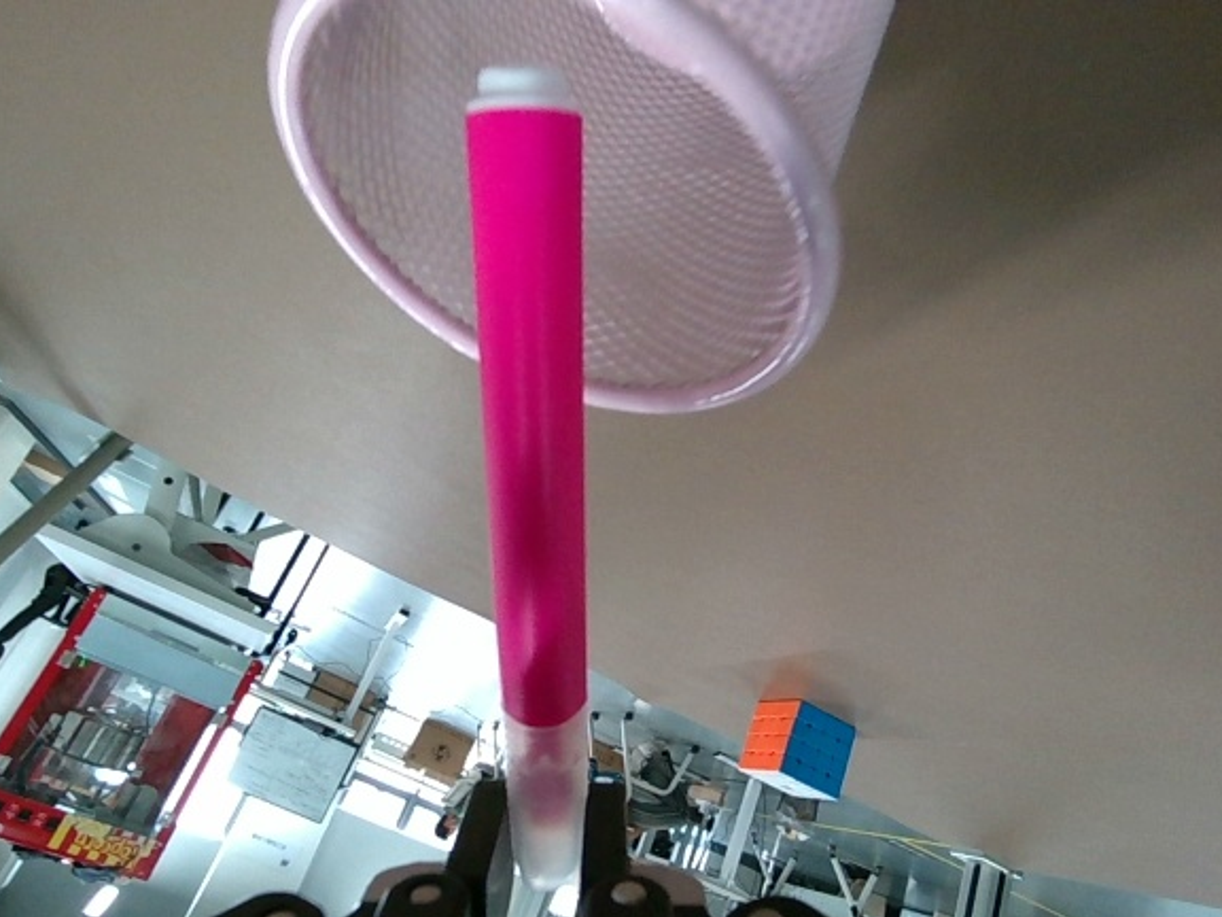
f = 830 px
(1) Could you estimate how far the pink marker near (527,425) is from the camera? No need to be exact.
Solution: 11 centimeters
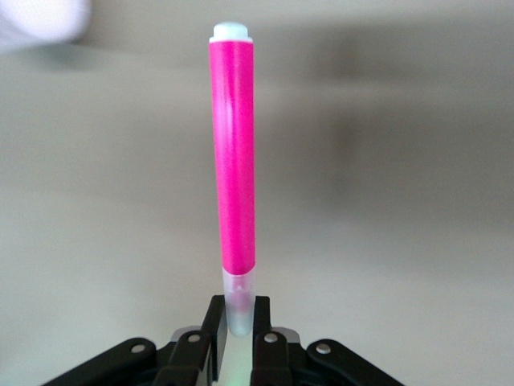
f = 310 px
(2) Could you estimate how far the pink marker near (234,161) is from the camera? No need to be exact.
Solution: 11 centimeters
